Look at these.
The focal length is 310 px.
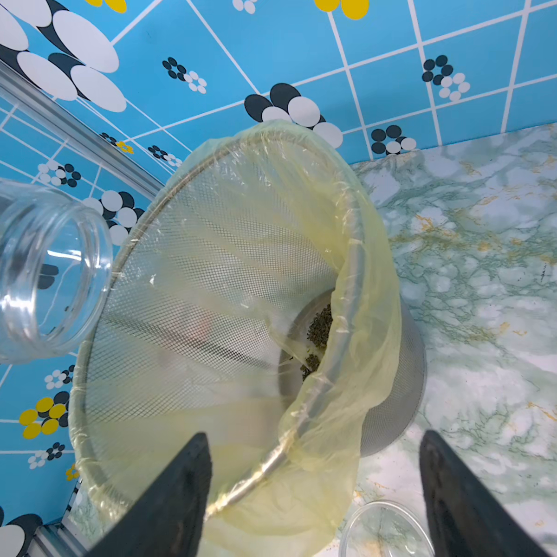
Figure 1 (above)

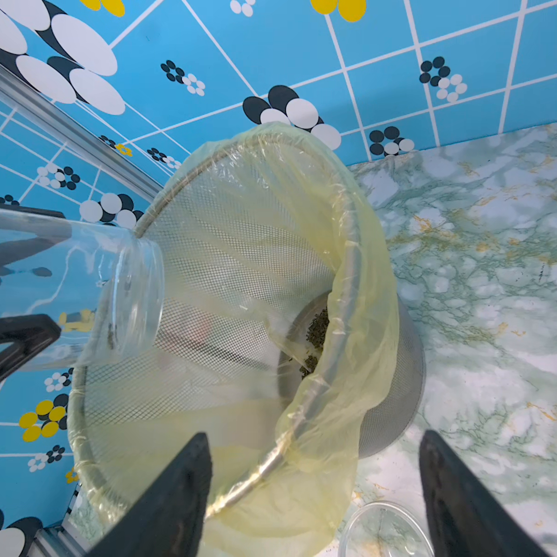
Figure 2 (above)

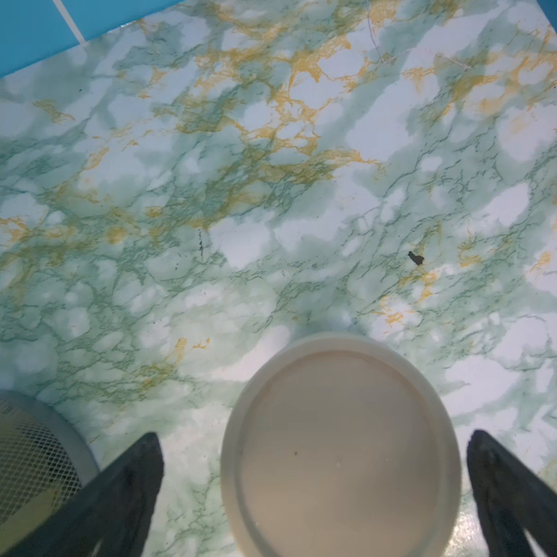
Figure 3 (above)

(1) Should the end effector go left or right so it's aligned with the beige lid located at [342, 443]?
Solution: right
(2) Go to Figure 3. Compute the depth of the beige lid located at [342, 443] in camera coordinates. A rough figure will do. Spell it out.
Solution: four inches
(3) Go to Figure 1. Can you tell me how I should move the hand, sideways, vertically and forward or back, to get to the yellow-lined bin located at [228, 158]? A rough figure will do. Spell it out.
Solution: left by three inches, up by two inches, forward by nine inches
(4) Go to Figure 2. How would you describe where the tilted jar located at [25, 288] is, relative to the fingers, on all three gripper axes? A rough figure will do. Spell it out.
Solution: left by six inches, up by zero inches, forward by three inches
